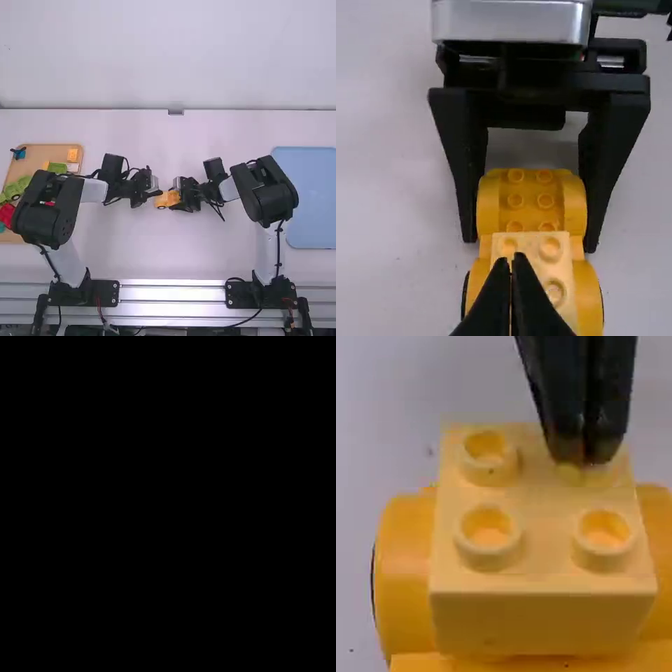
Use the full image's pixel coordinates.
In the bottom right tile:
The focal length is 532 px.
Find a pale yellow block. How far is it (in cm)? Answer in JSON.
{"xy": [542, 619], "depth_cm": 7.9}
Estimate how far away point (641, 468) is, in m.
0.150
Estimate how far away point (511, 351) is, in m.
0.185
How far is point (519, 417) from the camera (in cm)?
16.4
